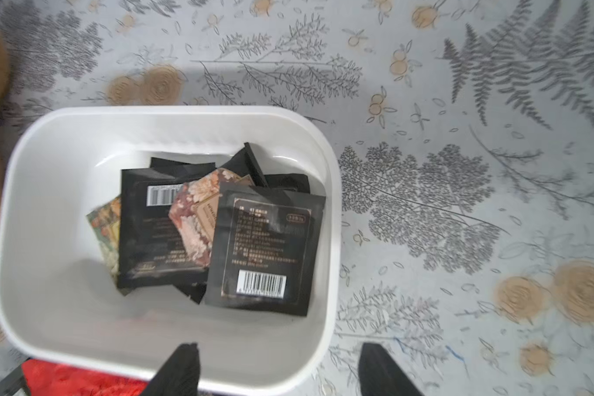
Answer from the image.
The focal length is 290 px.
Advance the TCP 6.5 cm along its approach direction: would it remain short of the oolong tea bag @ [261, 271]? Yes or no? Yes
Can you confirm the oolong tea bag @ [261, 271] lies to the right of the end effector? Yes or no? No
